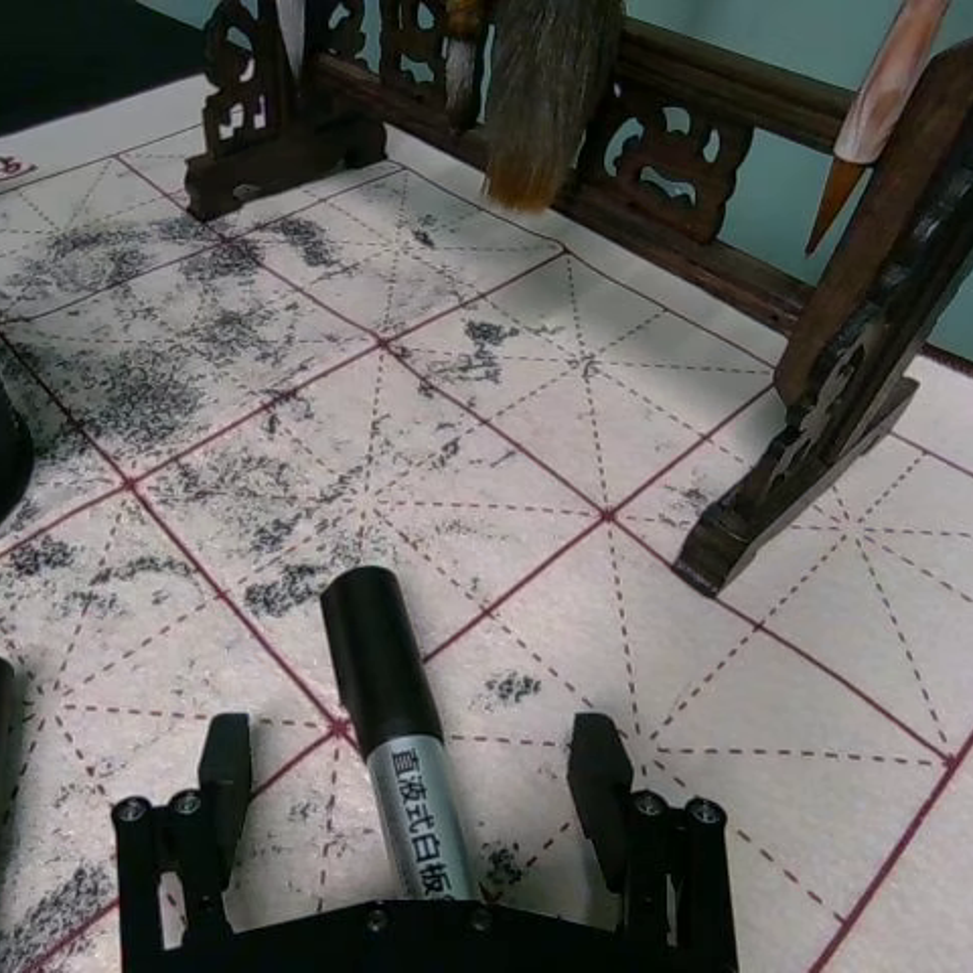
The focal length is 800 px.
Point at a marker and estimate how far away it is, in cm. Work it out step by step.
Location: (386, 694)
Opposite edges: (361, 750), (440, 725)
Span in pixels = sqrt((440 - 361)^2 + (750 - 725)^2) = 83 px
True span: about 1.8 cm
Depth = focal length * true span / span in pixels = 800 * 1.8 / 83 = 17.3 cm
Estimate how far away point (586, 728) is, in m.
0.159
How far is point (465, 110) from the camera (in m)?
0.266
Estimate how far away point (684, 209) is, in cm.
22.5
